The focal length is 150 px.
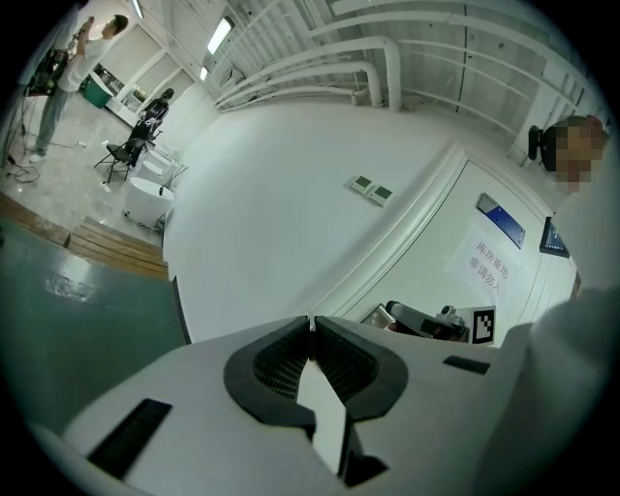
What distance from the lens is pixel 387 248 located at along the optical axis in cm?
50.5

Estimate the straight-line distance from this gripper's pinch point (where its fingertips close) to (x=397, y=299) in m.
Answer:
0.47

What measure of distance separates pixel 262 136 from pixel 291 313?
64.86 inches

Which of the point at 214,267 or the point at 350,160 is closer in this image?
the point at 350,160

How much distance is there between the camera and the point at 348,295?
0.51m

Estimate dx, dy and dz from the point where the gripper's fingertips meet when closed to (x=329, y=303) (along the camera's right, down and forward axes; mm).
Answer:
(67, 160, 407)

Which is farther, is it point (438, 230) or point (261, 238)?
point (261, 238)

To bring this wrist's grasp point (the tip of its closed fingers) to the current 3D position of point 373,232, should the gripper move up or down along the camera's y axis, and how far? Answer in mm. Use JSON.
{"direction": "up", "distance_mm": 105}

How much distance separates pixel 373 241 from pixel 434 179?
41.2cm

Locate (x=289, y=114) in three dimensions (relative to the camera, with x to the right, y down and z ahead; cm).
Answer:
(-22.0, -141.8, 126.2)

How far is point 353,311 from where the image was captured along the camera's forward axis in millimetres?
494

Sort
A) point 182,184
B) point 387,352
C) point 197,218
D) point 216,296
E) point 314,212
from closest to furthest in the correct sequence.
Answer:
point 387,352 < point 314,212 < point 216,296 < point 197,218 < point 182,184

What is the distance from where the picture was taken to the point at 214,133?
2.53 metres

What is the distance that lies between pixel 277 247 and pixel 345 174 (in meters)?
0.51

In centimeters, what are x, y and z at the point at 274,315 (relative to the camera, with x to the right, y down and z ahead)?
(-15.2, 30.2, 59.3)

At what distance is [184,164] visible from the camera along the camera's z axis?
2.64 meters

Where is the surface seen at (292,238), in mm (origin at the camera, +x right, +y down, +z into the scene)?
(-83, -34, 693)

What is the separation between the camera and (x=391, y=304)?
212 millimetres

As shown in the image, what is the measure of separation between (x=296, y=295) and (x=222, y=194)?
3.665 feet

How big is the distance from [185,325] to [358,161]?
1566 mm

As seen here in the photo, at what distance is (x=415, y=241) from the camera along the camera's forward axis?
488 mm

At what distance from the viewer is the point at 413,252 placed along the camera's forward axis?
18.89 inches

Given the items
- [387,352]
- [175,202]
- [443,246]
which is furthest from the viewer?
[175,202]

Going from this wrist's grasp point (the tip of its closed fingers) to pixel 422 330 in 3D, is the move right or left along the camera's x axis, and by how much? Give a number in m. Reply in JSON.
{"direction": "right", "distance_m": 0.162}

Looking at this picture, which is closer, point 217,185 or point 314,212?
point 314,212

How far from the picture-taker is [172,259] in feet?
3.90

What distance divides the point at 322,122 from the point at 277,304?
1.32m
